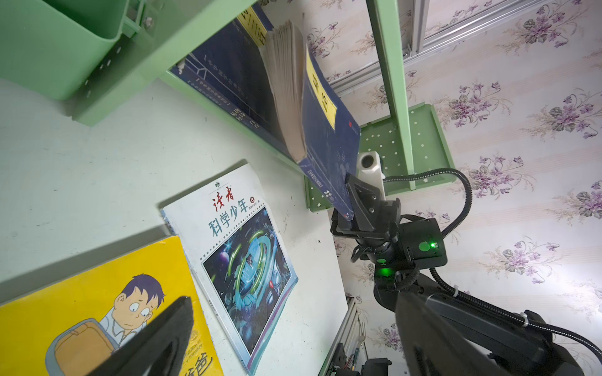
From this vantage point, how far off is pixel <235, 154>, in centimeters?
38cm

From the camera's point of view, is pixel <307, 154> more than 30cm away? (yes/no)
no

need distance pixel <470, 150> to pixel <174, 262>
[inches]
32in

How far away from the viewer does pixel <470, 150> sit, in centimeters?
65cm

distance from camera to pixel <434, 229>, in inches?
13in

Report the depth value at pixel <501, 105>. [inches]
24in

